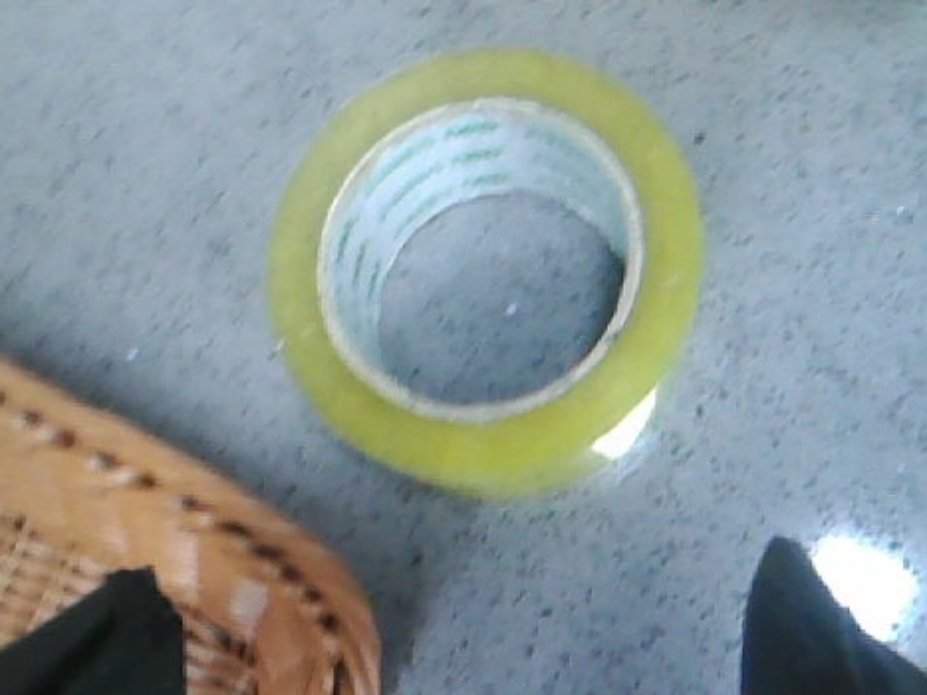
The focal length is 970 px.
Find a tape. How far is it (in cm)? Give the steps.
Pixel: (465, 128)
Endpoints: (389, 465), (582, 66)
Size in the image = √((582 - 389)² + (465 - 66)²) = 443 px
Physical size ≈ 11.2 cm
Depth = focal length · physical size / size in the image = 970 · 11.2 / 443 = 24.5 cm
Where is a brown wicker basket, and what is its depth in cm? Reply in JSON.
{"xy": [0, 495], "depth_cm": 27.9}
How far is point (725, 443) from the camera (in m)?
0.271
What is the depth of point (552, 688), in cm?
26.6
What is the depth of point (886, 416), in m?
0.266
